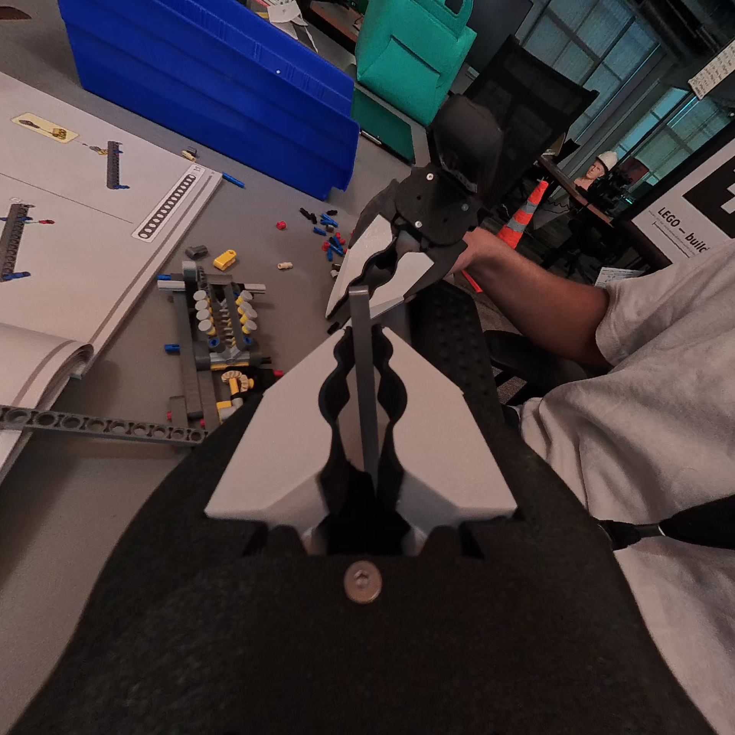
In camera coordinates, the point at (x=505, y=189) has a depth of 101.0 cm.
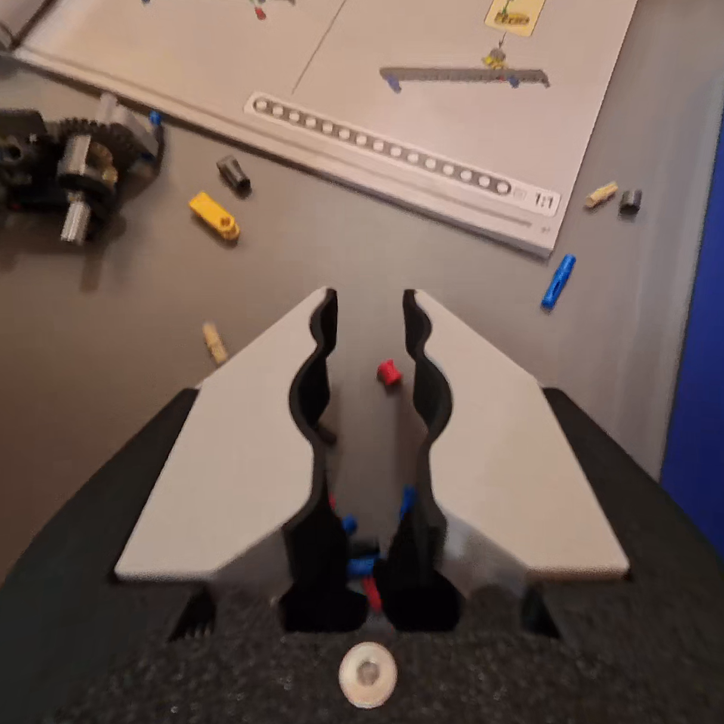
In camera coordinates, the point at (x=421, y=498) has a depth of 7.4 cm.
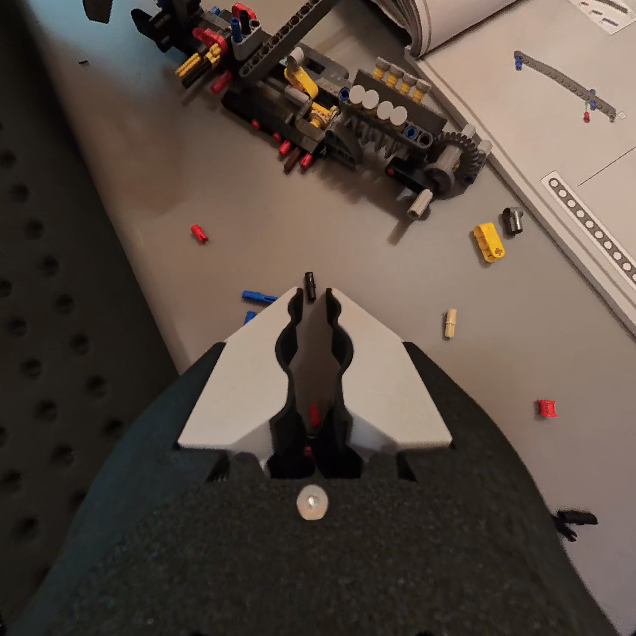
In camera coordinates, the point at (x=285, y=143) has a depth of 16.4 cm.
